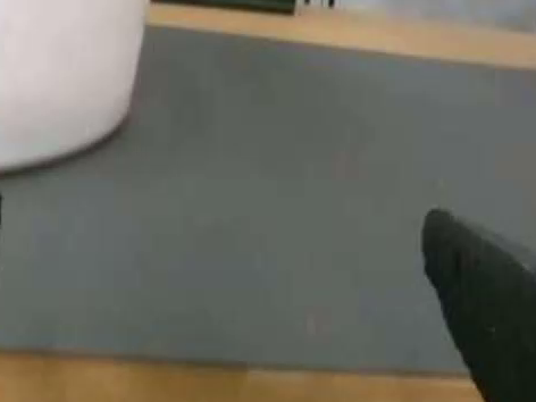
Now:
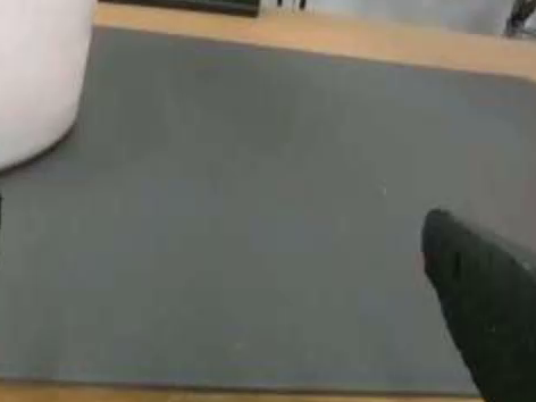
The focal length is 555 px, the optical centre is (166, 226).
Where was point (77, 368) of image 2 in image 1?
[152, 345]
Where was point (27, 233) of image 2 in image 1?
[90, 217]
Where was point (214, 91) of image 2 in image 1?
[258, 85]
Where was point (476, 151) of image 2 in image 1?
[528, 145]
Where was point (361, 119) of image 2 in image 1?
[408, 113]
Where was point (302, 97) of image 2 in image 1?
[347, 91]
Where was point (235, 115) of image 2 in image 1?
[282, 108]
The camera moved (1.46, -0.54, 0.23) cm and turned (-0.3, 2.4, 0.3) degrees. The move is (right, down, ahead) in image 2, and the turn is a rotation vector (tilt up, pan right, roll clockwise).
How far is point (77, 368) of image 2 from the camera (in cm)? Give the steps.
Match in image 1: (152, 345)
Lens distortion: small, but non-square pixels can throw off triangulation
Depth ≈ 15.5 cm
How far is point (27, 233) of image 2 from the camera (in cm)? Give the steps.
Match in image 1: (90, 217)
Lens distortion: small
With the camera's turn undone = (90, 217) rotated by (0.3, -2.4, -0.3) degrees = (66, 214)
Shift in x = 66 - 27 = 39 px
Pixels from centre = 66 - 166 = -100 px
Depth = (focal length * move right - pixels from centre * move ahead) / shift = (555 * 1.46 - (-100) * 0.23) / 39 = (810.3 - (-23)) / 39 = 833.3 / 39 = 21.4 cm
